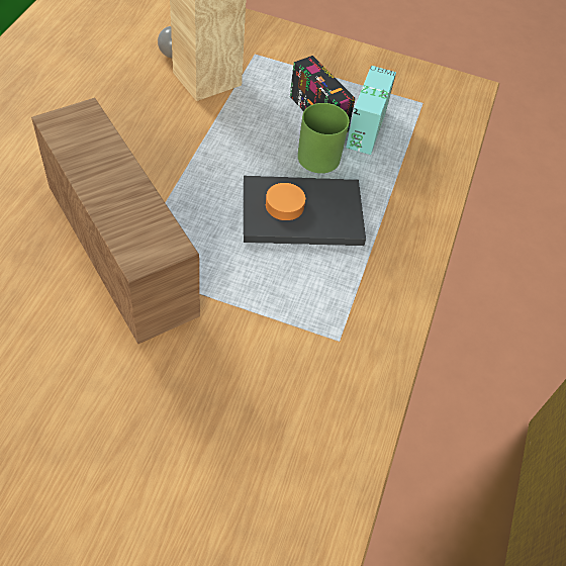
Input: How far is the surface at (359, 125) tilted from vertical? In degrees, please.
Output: 0°
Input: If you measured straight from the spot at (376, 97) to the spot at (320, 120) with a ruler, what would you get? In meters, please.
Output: 0.07 meters
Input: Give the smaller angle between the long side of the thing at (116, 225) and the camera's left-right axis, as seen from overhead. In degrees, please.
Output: 59°
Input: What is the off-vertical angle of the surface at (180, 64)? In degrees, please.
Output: 0°
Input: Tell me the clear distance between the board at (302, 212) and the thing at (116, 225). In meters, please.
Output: 0.08 meters
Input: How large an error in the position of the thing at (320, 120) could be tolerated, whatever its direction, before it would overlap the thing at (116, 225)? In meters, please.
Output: 0.20 meters
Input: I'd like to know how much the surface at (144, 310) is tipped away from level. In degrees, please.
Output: 90°
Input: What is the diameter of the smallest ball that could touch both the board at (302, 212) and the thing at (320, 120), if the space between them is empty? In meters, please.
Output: 0.02 meters
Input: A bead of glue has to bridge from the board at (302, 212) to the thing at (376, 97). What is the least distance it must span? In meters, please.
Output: 0.06 meters
